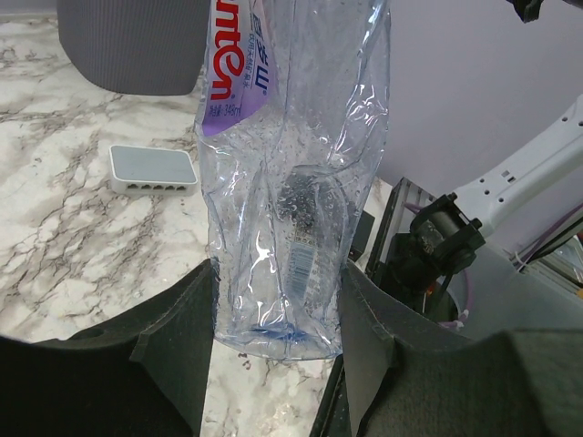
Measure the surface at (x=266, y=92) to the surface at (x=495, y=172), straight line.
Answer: The distance from the surface at (x=266, y=92) to the surface at (x=495, y=172) is 406 mm.
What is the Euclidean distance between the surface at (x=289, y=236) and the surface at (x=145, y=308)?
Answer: The 3D distance between the surface at (x=289, y=236) and the surface at (x=145, y=308) comes to 62 mm.
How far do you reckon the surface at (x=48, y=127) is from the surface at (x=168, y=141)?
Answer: The surface at (x=48, y=127) and the surface at (x=168, y=141) sit about 152 mm from each other.
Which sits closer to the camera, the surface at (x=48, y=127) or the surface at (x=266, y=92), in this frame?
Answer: Of the surface at (x=48, y=127) and the surface at (x=266, y=92), the lower depth value goes to the surface at (x=266, y=92).
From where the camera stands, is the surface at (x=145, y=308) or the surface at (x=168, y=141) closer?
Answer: When the surface at (x=145, y=308) and the surface at (x=168, y=141) are compared by distance to the camera, the closer is the surface at (x=145, y=308).
